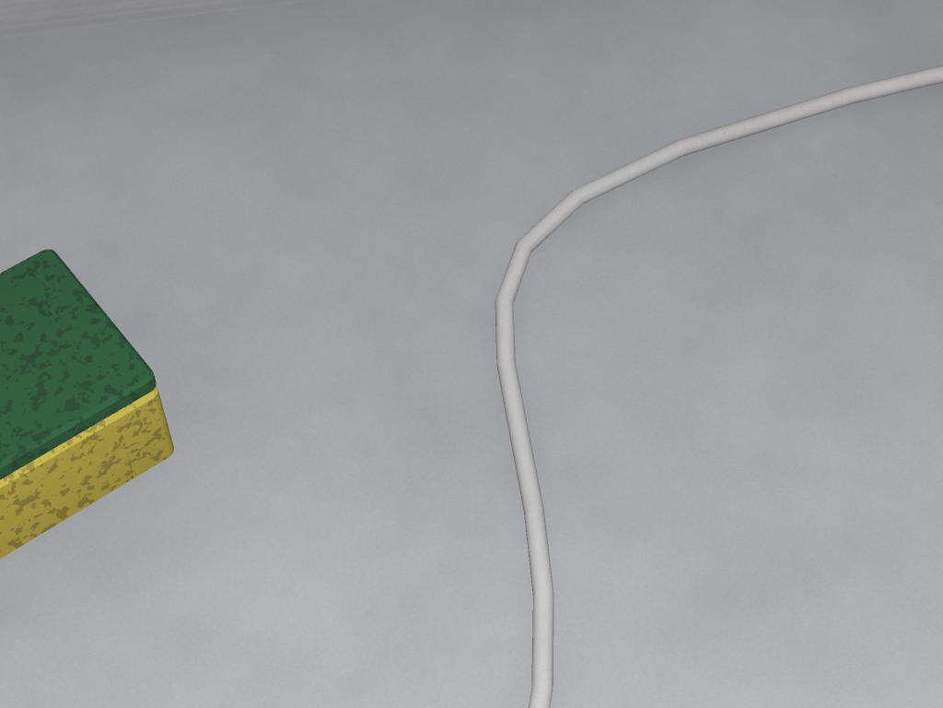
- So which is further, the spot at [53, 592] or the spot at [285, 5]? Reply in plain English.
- The spot at [285, 5] is deeper.
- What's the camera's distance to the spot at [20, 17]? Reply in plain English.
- 0.564m.
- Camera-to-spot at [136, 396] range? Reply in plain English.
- It's roughly 0.441m from the lens.
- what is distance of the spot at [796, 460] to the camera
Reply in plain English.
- 0.466m.
